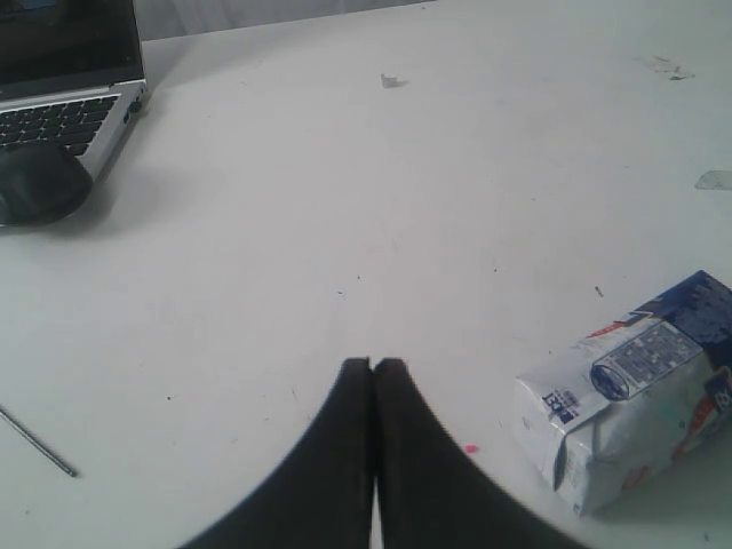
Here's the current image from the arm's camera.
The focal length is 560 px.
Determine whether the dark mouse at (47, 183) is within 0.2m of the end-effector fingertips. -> no
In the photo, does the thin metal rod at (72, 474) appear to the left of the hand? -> yes
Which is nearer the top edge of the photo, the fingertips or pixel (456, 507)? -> the fingertips
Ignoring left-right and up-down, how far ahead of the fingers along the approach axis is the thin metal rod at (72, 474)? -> roughly 0.108m
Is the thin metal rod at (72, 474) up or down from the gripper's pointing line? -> down
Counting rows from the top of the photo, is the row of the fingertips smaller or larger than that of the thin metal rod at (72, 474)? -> smaller
